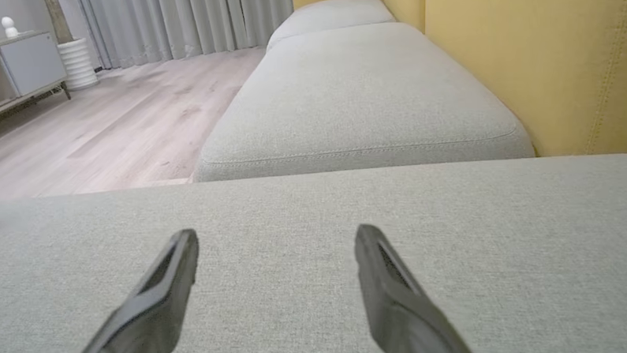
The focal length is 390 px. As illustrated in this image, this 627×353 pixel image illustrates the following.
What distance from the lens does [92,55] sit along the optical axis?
12.487 ft

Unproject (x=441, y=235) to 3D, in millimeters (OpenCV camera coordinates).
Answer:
(106, 50, 335)

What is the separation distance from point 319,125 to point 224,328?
0.47 metres

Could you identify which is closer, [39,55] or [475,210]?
[475,210]

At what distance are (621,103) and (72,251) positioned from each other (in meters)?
0.69

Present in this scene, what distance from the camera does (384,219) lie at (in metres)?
0.36

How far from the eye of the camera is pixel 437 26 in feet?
4.49

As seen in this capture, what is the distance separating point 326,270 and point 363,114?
43.5 cm

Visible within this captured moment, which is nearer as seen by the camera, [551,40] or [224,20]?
[551,40]

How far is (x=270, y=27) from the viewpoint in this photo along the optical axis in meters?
3.69

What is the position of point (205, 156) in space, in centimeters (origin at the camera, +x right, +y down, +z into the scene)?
(-19.4, -3.5, 68.9)

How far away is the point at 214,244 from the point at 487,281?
0.744 feet

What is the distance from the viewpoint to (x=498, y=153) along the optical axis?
632 mm

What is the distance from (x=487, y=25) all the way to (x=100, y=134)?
6.138 ft

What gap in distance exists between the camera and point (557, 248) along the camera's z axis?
0.31 m

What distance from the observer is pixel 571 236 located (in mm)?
322

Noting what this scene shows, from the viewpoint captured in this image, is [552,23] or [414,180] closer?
[414,180]

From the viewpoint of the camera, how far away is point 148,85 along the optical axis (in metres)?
2.92

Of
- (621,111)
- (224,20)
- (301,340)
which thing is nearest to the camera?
(301,340)

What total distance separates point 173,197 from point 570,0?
1.957 ft

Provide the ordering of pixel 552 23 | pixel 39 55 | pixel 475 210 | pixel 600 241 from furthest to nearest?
pixel 39 55 > pixel 552 23 > pixel 475 210 > pixel 600 241

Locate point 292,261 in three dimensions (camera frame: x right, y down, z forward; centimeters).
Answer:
(-1.7, 7.1, 32.1)

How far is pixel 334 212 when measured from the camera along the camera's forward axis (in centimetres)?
38.3
